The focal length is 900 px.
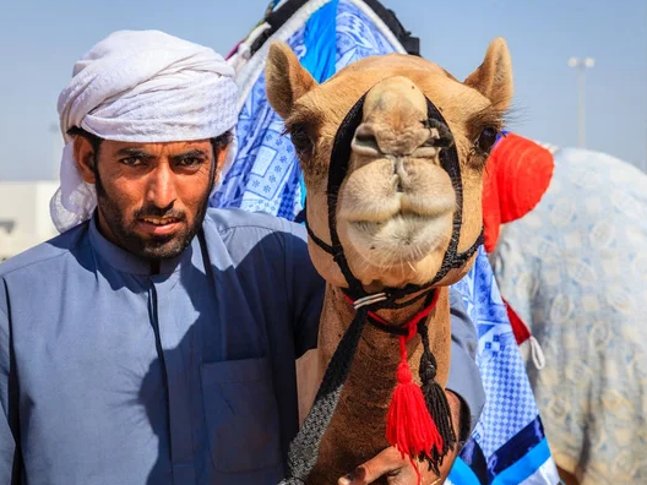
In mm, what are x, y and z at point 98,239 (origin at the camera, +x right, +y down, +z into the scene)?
(-628, -9, 2511)

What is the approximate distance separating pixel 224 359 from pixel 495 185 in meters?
2.35

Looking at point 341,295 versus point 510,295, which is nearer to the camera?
point 341,295

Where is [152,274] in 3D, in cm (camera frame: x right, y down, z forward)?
(-47, 9, 249)

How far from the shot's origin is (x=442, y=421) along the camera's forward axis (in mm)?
2212

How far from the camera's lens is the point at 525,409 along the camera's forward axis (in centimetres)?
359

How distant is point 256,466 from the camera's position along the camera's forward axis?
242 cm

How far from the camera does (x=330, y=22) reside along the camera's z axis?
4210mm

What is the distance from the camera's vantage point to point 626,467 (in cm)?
459

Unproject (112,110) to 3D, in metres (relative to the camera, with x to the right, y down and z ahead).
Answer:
(-0.60, -0.37, 2.53)

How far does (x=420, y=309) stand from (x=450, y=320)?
1.13 ft

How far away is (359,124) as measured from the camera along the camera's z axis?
6.82 ft

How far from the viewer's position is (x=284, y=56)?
2.48m

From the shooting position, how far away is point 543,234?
488 centimetres

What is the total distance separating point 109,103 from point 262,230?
1.92 ft

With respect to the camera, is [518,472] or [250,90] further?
[250,90]

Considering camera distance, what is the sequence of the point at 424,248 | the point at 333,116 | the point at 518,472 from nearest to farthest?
the point at 424,248 < the point at 333,116 < the point at 518,472

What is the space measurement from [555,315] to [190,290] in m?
2.78

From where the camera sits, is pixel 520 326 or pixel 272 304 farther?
pixel 520 326

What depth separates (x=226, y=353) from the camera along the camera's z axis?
2446 millimetres

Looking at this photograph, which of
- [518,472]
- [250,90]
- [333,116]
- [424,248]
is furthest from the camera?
[250,90]

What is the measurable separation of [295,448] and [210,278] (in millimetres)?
690

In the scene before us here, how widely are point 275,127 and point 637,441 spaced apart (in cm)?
246
